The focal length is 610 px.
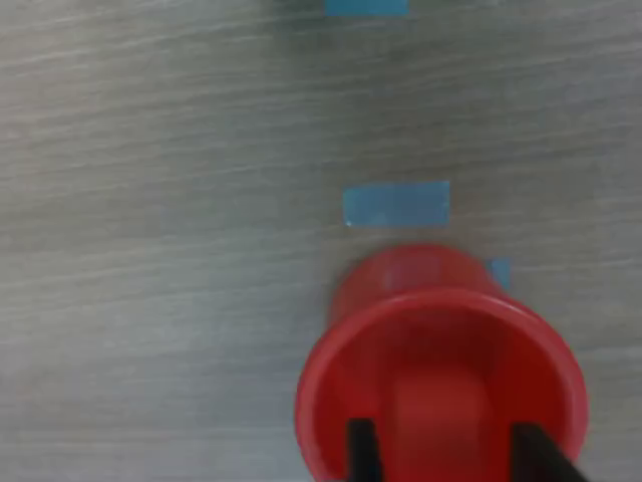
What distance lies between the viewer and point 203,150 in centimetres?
25.3

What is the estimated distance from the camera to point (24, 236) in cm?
27.0

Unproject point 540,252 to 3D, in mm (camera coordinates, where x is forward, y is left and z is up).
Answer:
(259, -93, -4)

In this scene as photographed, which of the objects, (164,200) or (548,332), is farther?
(164,200)

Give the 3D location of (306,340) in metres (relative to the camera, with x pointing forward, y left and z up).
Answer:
(0.278, 0.006, -0.045)

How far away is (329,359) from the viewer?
0.196 m

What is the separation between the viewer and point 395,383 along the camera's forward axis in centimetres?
26.5

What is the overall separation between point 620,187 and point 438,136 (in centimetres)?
7.6

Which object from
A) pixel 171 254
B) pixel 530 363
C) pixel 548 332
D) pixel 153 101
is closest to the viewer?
pixel 548 332

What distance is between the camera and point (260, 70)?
24.2 cm

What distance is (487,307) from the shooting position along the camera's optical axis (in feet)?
0.623

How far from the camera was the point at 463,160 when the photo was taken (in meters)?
0.249

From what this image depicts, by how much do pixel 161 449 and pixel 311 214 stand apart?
14.1 centimetres

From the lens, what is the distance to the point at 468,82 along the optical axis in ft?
0.785

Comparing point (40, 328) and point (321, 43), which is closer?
point (321, 43)

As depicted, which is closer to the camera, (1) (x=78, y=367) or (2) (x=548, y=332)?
(2) (x=548, y=332)

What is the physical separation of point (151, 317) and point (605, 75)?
0.699ft

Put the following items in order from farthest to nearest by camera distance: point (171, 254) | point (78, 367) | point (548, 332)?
point (78, 367) > point (171, 254) > point (548, 332)

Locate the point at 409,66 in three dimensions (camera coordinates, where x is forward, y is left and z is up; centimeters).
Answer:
(23.9, -3.5, 6.8)

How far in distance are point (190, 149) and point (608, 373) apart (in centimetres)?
20.7

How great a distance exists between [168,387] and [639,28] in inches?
9.75

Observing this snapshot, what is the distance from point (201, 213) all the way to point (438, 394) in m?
0.126

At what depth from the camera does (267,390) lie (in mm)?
288
